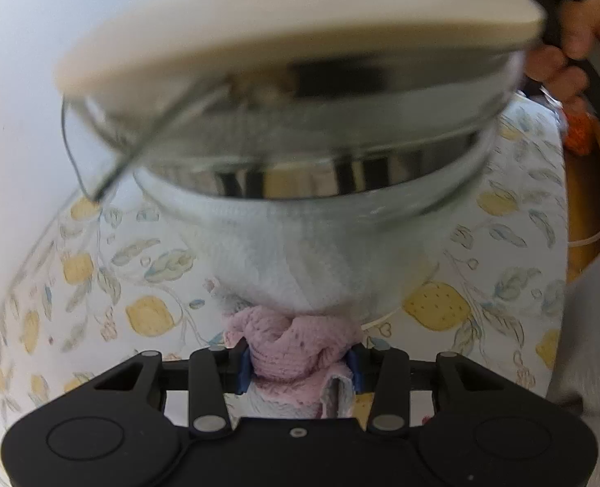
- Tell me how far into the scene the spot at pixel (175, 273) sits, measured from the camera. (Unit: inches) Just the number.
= 9
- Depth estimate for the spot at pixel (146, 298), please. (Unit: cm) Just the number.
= 21
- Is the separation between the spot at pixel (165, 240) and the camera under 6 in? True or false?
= False.
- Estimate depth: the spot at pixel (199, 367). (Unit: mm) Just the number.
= 86
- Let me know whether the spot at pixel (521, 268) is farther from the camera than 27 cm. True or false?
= False.
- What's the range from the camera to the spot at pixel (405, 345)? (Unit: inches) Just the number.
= 7
